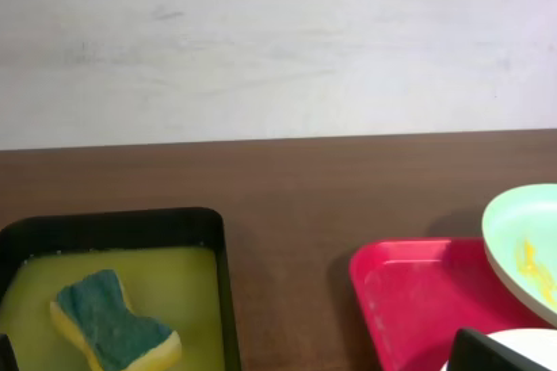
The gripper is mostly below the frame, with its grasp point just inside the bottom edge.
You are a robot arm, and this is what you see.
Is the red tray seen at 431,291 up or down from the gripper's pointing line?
Down
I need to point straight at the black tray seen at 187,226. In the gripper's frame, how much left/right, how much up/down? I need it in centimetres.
Left by 4.3 cm, down by 12.2 cm
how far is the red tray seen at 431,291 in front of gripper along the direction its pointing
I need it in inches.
8.3 in
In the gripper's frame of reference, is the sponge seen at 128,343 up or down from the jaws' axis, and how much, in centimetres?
Down by 12.8 cm
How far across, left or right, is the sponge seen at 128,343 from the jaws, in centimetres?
Left by 6.7 cm
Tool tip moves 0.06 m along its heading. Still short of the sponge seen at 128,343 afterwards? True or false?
True
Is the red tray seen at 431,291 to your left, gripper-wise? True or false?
False
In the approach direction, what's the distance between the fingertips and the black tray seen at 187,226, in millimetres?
273 mm
